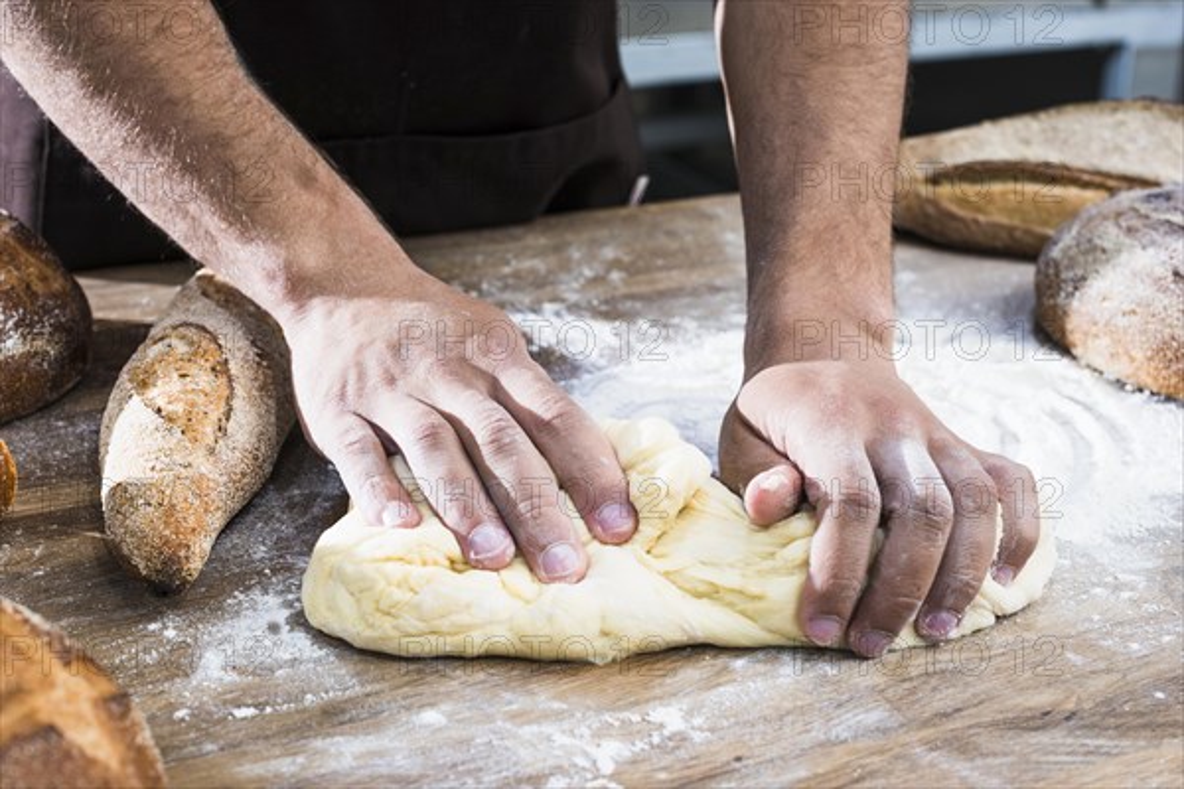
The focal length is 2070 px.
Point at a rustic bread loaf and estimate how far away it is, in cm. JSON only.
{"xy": [194, 430], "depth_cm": 102.1}
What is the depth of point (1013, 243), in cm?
140.2
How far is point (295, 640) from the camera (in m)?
0.94
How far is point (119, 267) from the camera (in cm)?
134.1
